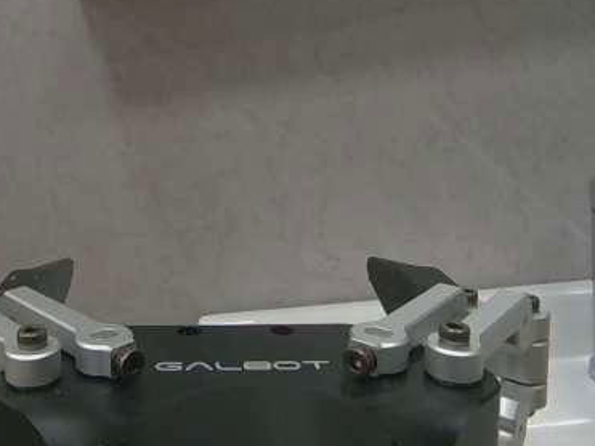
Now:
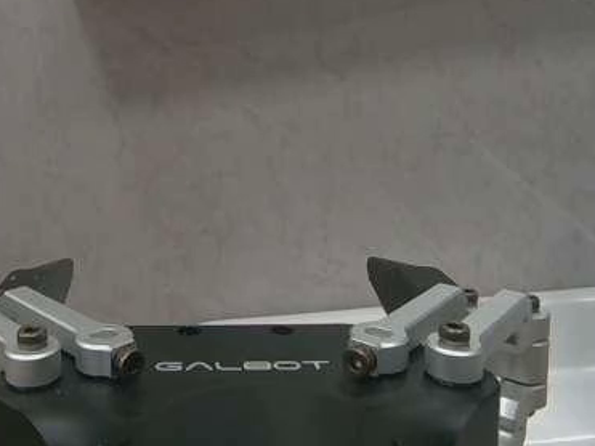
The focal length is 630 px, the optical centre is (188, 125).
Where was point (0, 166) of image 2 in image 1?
[10, 165]
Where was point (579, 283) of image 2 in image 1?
[567, 277]
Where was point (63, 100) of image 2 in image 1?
[70, 102]
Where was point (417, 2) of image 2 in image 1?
[410, 8]
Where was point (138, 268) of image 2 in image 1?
[143, 264]
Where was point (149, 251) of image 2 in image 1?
[154, 247]
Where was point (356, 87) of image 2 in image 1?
[352, 89]
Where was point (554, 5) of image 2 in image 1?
[541, 11]
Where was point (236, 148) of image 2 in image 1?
[237, 148]
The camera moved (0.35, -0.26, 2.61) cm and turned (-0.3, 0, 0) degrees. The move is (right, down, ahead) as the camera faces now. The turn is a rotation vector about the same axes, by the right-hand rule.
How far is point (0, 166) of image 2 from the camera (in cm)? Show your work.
Match in image 1: (10, 165)
Lens distortion: small
With the camera's turn undone = (10, 165) rotated by (0.3, 0, 0) degrees = (10, 162)
Disparity in x = 10 - 0 = 10 px
Pixels from centre = 10 - 188 = -178 px
Depth = (focal length · move right - pixels from centre · move ahead) / disparity = (630 · 0.35 - (-178) · 2.61) / 10 = (220.5 - (-464.58)) / 10 = 685.08 / 10 = 68.5 cm
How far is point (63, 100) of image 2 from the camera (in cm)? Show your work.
Match in image 1: (70, 102)
Lens distortion: small
With the camera's turn undone = (70, 102) rotated by (0.3, 0, 0) degrees = (70, 99)
Disparity in x = 70 - 63 = 7 px, too small to triangulate
Depth by eye ≈ 65.3 cm
